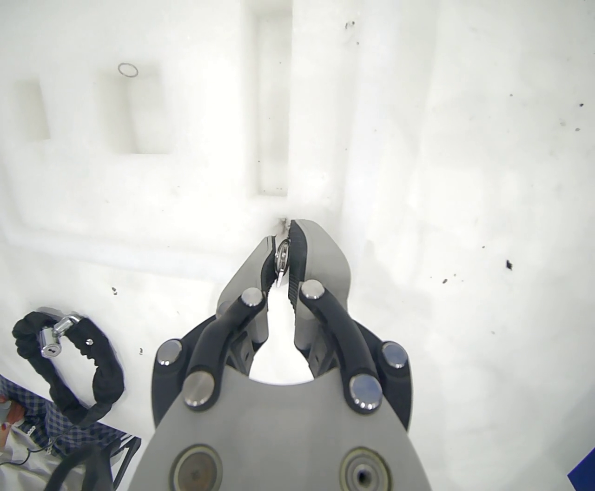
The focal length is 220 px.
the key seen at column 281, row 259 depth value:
4 inches
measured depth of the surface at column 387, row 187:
6 inches
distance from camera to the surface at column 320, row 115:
4 inches
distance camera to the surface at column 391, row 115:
5 inches
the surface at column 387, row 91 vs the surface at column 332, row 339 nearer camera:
The surface at column 332, row 339
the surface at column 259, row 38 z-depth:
4 inches
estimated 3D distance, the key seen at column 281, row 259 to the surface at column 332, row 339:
2 inches
